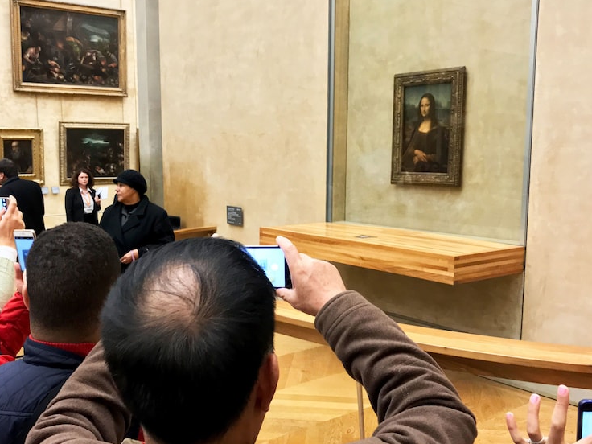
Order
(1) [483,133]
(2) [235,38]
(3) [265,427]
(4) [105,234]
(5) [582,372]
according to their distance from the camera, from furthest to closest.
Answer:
1. (2) [235,38]
2. (1) [483,133]
3. (3) [265,427]
4. (5) [582,372]
5. (4) [105,234]

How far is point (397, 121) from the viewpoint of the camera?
24.3 ft

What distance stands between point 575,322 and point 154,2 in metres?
8.72

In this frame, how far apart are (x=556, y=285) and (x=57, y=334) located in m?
4.88

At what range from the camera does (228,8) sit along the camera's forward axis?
950cm

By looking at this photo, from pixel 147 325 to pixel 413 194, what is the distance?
21.5 feet

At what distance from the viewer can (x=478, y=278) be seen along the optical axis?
577cm

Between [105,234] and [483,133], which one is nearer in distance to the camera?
[105,234]

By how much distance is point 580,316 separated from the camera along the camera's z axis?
5.65m

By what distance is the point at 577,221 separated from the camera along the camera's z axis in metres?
5.62

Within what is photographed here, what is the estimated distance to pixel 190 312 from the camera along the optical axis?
104 cm

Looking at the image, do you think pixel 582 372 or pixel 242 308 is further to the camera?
pixel 582 372

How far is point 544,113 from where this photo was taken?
580 centimetres

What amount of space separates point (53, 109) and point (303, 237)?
8914 mm

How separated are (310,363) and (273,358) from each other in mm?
5877

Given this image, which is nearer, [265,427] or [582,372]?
[582,372]

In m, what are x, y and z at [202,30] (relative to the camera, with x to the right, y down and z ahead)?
(-1.45, -2.96, 10.08)

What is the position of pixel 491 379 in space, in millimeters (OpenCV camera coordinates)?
(1908, 1540, 6455)

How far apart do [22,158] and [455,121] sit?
32.3 ft

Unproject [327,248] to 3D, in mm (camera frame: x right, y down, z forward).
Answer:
(330, 272, 6814)

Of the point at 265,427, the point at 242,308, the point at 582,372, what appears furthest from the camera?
the point at 265,427

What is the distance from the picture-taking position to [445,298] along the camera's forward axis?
6831 mm

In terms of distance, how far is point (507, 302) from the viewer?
6231mm
